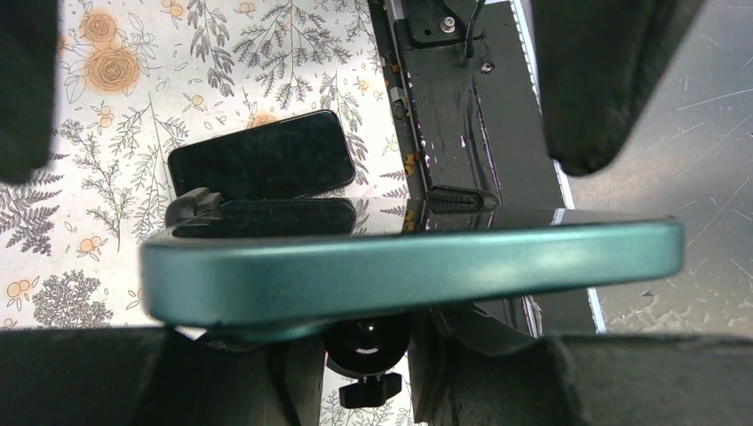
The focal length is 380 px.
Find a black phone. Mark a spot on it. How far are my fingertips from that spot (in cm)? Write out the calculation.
Where the fingertips would meet: pixel (372, 265), depth ≈ 14.9 cm
Black phone: pixel (281, 160), depth ≈ 32.4 cm
Ahead = object depth - fingertip depth = 32.4 - 14.9 = 17.5 cm
Right of the fingertips ≈ -8.0 cm
Down from the fingertips ≈ -6.7 cm
Distance = √(ahead² + right² + down²) = √(17.5² + (-8.0)² + (-6.7)²) = 20.4 cm
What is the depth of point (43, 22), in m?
0.061
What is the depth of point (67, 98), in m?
0.321
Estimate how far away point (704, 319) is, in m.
0.345
